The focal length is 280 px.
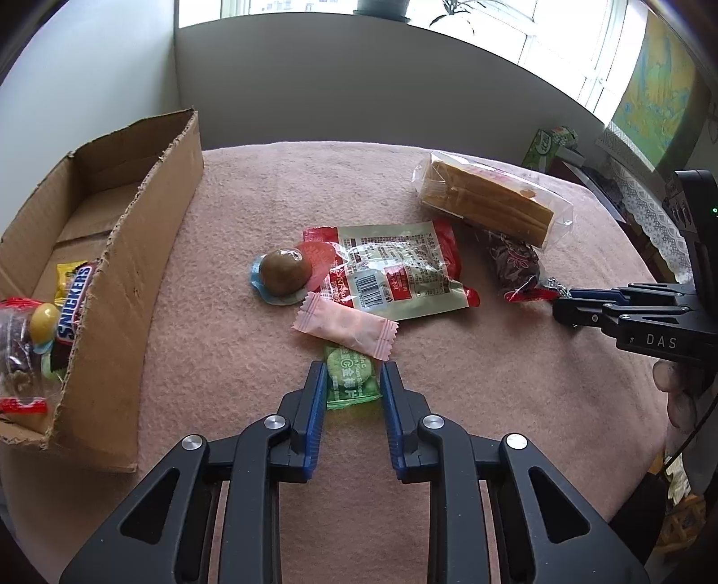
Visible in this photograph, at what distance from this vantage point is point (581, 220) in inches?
11.11

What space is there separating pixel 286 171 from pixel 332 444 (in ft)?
0.704

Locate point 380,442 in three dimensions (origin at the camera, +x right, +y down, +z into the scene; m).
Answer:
(0.012, 0.063, 0.111)

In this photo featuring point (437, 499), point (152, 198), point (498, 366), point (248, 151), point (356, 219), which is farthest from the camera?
point (248, 151)

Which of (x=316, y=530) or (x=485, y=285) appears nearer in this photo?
(x=316, y=530)

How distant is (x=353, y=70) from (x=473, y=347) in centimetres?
69.7

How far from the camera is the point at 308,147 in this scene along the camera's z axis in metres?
0.255

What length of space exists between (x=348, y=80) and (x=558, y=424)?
758mm

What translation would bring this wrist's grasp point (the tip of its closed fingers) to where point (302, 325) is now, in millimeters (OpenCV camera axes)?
(-25, -22, 5)

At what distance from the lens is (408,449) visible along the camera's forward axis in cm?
7.2

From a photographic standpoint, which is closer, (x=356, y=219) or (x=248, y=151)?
(x=356, y=219)

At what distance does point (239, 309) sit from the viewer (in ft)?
0.460

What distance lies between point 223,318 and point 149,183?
8.4 centimetres

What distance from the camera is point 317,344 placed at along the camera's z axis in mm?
135

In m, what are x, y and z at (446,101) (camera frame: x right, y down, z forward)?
(0.262, -0.559, 0.606)

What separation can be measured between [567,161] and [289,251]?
1.046 metres

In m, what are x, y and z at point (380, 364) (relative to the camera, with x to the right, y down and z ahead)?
(0.013, 0.031, 0.130)

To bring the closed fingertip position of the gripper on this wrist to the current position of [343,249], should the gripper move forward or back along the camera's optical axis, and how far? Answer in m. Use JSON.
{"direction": "forward", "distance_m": 0.043}

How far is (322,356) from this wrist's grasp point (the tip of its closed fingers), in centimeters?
1.6

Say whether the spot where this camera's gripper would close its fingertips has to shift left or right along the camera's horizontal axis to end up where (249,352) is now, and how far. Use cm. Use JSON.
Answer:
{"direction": "left", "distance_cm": 5.1}

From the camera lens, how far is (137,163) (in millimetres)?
184

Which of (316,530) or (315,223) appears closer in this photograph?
(316,530)

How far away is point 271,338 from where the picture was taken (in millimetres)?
133

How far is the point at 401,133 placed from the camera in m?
0.684

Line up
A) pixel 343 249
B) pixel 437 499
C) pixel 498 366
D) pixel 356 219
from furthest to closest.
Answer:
pixel 356 219, pixel 343 249, pixel 498 366, pixel 437 499

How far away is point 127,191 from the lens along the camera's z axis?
18.6 centimetres

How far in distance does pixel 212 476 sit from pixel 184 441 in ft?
0.044
